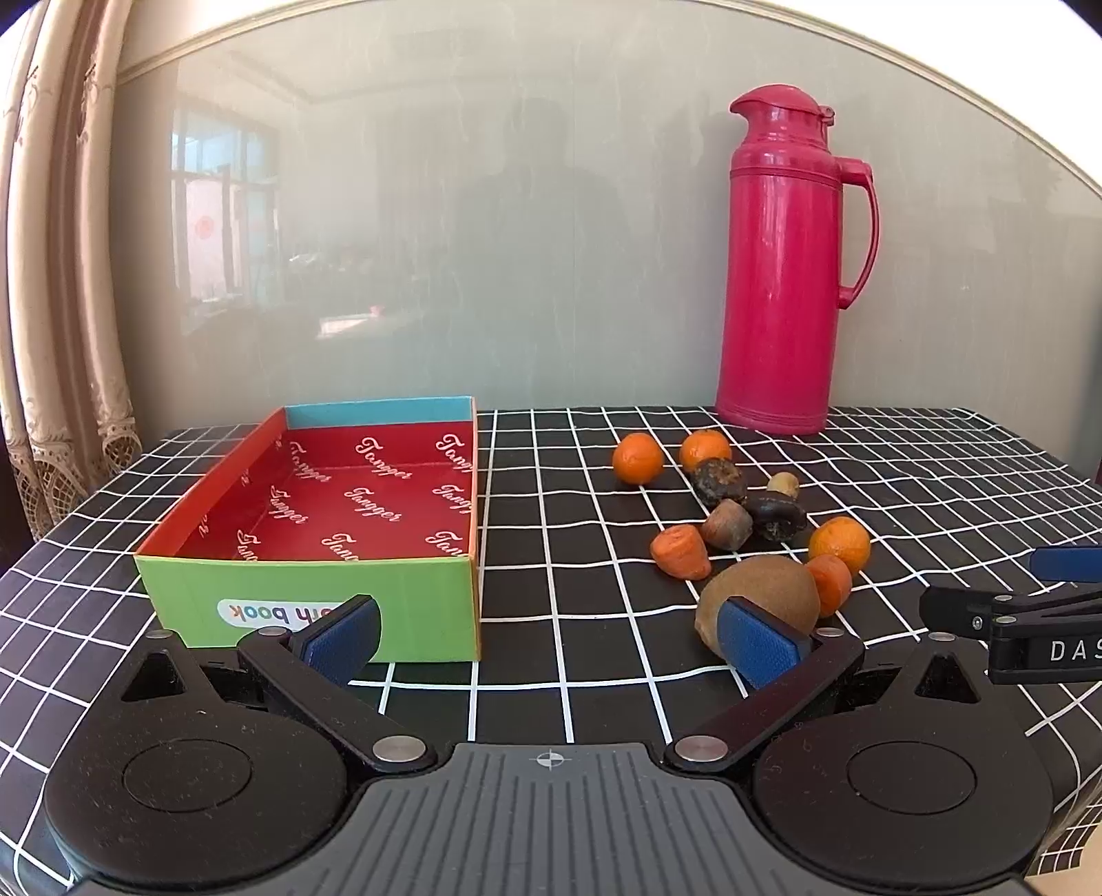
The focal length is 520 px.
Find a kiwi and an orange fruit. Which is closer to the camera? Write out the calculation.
Kiwi: pixel (778, 583), depth ≈ 20.7 cm
Orange fruit: pixel (637, 458), depth ≈ 37.7 cm
Depths: 20.7 < 37.7
Answer: kiwi
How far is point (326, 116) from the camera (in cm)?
44.6
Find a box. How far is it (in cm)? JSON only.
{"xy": [330, 505], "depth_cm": 35.0}
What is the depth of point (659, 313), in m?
0.571
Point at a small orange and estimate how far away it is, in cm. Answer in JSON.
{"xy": [706, 443], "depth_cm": 39.0}
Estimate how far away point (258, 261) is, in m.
0.507
